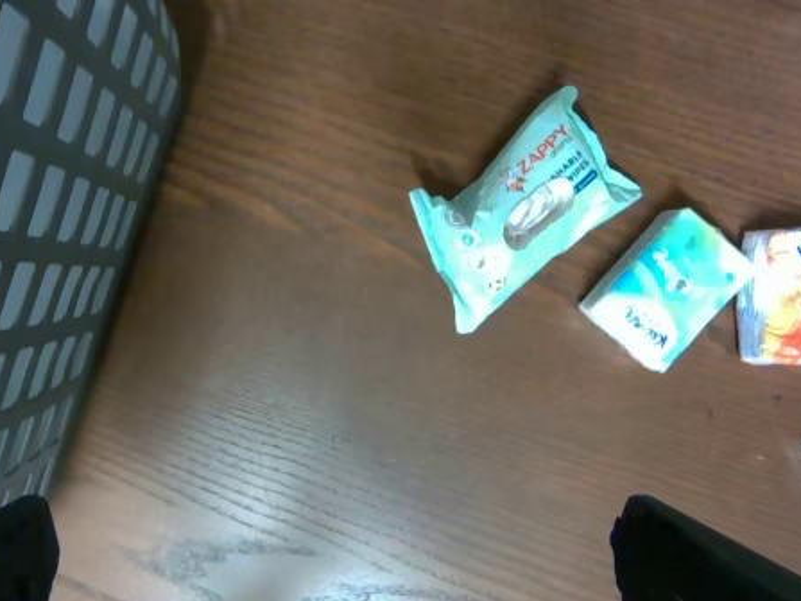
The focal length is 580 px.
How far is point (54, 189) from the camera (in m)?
0.22
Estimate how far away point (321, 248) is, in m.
0.34
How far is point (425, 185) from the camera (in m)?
0.34
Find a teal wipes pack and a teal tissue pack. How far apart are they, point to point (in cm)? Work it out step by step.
Teal wipes pack: pixel (549, 191), depth: about 29.6 cm
Teal tissue pack: pixel (665, 289), depth: about 30.0 cm
Offset in the image plane: about 8.0 cm
Depth offset = 30.0 - 29.6 = 0.4 cm
Straight-line distance = sqrt(offset in the image plane^2 + depth offset^2) = sqrt(8.0^2 + 0.4^2) = 8.0 cm
